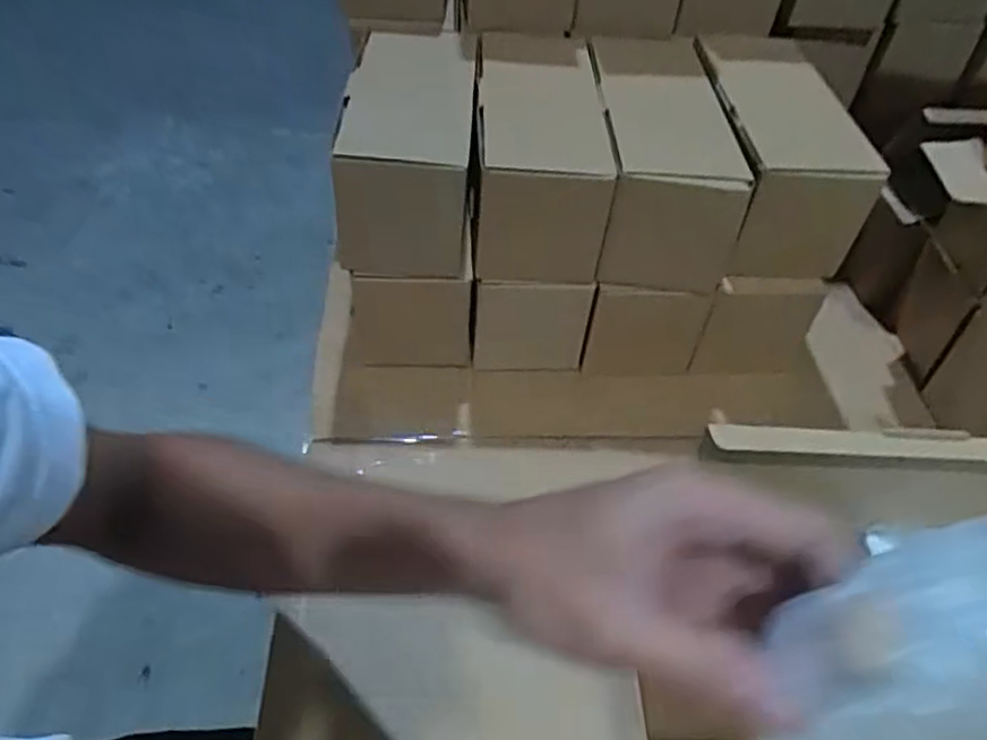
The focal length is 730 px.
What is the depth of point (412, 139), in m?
0.523
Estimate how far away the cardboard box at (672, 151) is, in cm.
61.0
